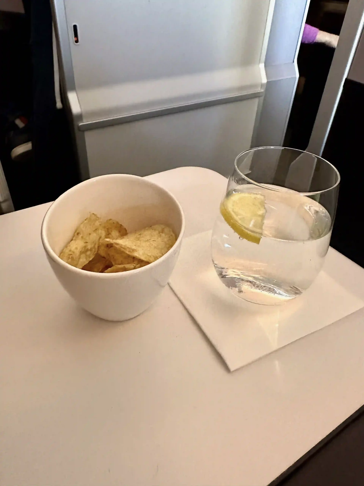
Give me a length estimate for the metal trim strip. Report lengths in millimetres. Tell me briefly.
240 millimeters.
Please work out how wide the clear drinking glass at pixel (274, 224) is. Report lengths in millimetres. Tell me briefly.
It measures about 75 millimeters.
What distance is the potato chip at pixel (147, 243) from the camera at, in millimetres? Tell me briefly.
It's 334 millimeters away.
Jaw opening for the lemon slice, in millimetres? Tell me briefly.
My estimate is 37 millimeters.
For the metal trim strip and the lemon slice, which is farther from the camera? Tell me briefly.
The metal trim strip.
